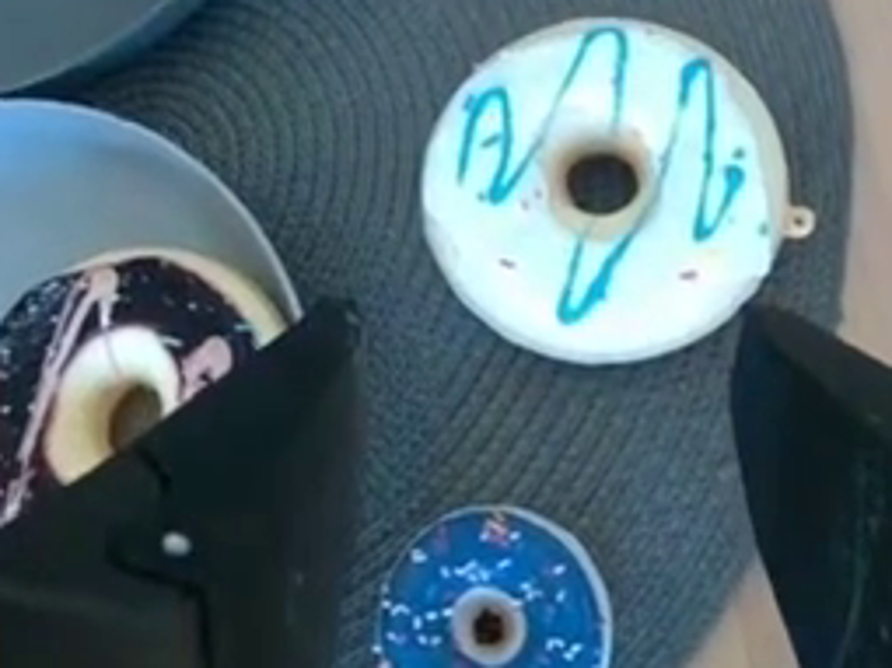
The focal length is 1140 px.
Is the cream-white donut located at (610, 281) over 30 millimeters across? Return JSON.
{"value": true}
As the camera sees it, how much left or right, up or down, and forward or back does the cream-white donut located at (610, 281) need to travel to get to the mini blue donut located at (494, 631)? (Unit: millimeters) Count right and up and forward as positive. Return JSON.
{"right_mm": -26, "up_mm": -72, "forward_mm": -12}
